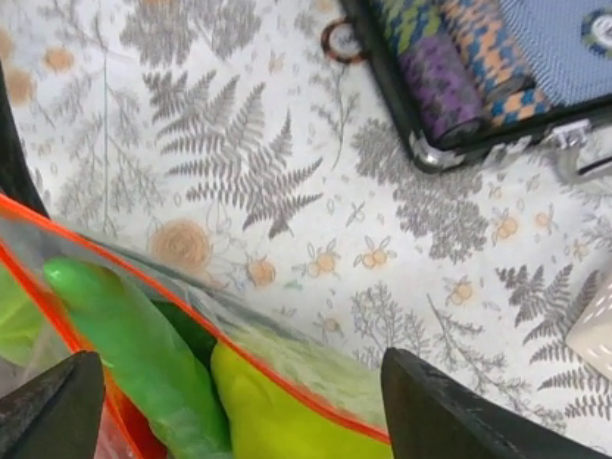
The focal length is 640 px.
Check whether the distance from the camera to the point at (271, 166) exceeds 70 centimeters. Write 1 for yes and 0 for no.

0

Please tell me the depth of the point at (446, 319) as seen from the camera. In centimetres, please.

42.7

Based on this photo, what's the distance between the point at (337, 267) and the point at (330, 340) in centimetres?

5.1

